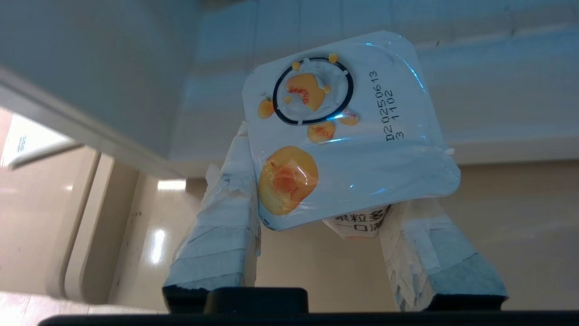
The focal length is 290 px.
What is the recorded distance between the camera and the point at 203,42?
0.207 meters

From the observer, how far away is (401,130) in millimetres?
95

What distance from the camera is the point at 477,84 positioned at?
0.152 metres

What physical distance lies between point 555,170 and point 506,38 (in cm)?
8.5

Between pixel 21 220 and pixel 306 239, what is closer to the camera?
pixel 306 239

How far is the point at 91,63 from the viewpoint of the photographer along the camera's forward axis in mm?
134

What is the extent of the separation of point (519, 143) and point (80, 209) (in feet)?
0.943

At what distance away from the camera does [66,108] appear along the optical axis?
126 millimetres

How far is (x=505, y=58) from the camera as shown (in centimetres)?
15.3

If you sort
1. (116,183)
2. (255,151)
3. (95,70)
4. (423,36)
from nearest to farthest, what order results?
1. (255,151)
2. (95,70)
3. (423,36)
4. (116,183)

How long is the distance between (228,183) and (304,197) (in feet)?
0.088

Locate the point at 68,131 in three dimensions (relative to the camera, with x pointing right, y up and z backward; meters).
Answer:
(-0.107, 0.015, -0.138)

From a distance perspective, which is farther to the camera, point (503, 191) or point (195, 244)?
point (503, 191)

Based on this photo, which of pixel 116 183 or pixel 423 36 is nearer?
pixel 423 36

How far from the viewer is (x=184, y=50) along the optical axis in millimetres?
194

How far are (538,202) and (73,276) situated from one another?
1.004 ft

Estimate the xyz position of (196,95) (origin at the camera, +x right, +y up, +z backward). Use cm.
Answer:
(-6.3, 4.5, -19.2)

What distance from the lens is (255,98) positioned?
0.110m

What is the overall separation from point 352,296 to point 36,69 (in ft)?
0.635

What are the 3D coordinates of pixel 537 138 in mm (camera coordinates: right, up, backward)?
(119, 12, -140)

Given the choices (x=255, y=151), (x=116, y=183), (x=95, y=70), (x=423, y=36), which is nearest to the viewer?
(x=255, y=151)

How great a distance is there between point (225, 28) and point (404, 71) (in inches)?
5.90

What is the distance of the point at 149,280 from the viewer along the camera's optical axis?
0.216 metres
